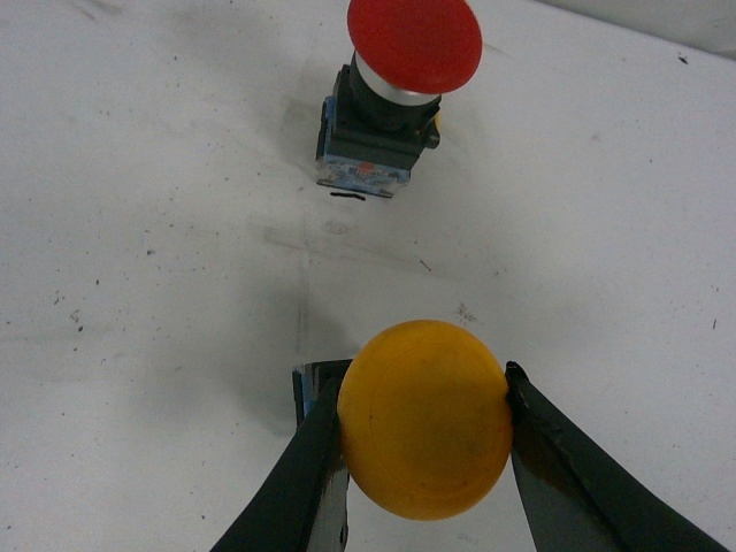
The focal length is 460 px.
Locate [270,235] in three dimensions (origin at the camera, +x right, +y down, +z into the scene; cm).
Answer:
(-3.7, -1.8, 17.5)

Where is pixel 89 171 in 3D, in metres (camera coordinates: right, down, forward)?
(-0.101, -0.040, 0.164)

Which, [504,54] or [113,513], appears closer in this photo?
[113,513]

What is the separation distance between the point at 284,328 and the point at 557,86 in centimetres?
18.3

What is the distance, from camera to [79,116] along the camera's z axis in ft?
0.552

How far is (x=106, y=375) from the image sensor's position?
15.0cm

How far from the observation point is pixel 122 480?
14.3 centimetres

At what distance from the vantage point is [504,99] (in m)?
0.220

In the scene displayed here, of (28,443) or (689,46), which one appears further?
(689,46)

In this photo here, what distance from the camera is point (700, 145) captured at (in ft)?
0.810

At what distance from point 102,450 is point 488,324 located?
0.145 metres

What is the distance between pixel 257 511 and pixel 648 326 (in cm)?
20.5

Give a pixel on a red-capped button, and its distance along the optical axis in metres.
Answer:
(398, 98), 0.129 metres

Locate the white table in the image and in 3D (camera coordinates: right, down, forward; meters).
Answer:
[138,289], at (-0.080, 0.003, 0.159)

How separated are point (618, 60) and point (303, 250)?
0.677 ft

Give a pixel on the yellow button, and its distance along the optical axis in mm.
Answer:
(426, 421), 86 mm

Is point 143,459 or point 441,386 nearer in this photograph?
point 441,386

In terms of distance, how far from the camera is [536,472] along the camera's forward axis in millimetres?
81

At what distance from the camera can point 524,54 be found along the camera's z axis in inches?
9.09

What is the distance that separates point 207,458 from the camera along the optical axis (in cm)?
15.1
